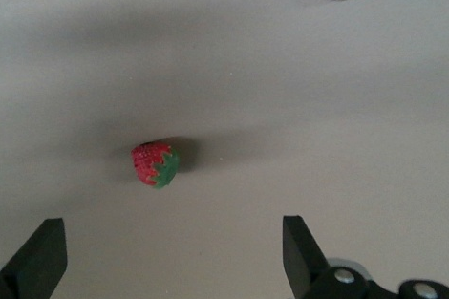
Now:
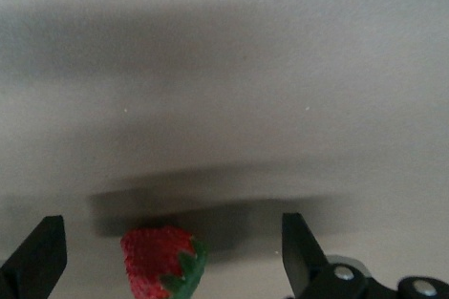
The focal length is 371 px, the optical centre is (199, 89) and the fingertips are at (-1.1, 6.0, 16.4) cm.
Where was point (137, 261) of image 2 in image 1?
[139, 158]
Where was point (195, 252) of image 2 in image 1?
[171, 153]
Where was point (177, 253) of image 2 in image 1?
[161, 154]
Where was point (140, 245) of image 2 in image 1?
[142, 152]
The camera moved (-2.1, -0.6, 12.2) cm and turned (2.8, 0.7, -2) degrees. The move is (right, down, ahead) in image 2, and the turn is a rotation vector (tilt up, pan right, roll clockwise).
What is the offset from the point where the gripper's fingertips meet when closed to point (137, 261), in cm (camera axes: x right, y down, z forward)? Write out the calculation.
In image 1: (139, 158)
Lens distortion: small
With the camera's turn undone = (139, 158) rotated by (-2.8, -0.7, 2) degrees = (131, 175)
Parallax in y = 175 - 261 = -86 px
Pixels from centre = 175 - 89 = 86 px
Depth = (focal length * move down - pixels from centre * move ahead) / parallax = (371 * (-0.6) - 86 * 12.2) / (-86) = (-222.6 - 1049.2) / (-86) = -1271.8 / (-86) = 14.8 cm
Right of the camera = (x - centre x) * depth / focal length = (137 - 199) * 14.8 / 371 = -2.5 cm
Down from the camera = (y - centre y) * depth / focal length = (261 - 89) * 14.8 / 371 = 6.9 cm
Offset = (right, down, depth) - fingertips = (-2.5, 6.9, 14.8) - (-1.1, 6.0, 16.4) = (-1.4, 0.9, -1.6) cm
Between the fingers? yes
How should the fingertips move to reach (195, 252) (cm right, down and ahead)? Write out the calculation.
In image 1: (171, 153)
Lens distortion: small
With the camera's turn undone = (171, 153) rotated by (-2.8, -0.7, 2) degrees = (164, 171)
Parallax in y = 171 - 252 = -81 px
Pixels from centre = 171 - 89 = 82 px
Depth = (focal length * move down - pixels from centre * move ahead) / parallax = (371 * (-0.6) - 82 * 12.2) / (-81) = (-222.6 - 1000.4) / (-81) = -1223 / (-81) = 15.1 cm
Right of the camera = (x - centre x) * depth / focal length = (195 - 199) * 15.1 / 371 = -0.2 cm
Down from the camera = (y - centre y) * depth / focal length = (252 - 89) * 15.1 / 371 = 6.6 cm
Offset = (right, down, depth) - fingertips = (-0.2, 6.6, 15.1) - (-1.1, 6.0, 16.4) = (0.9, 0.6, -1.3) cm
Between the fingers? yes
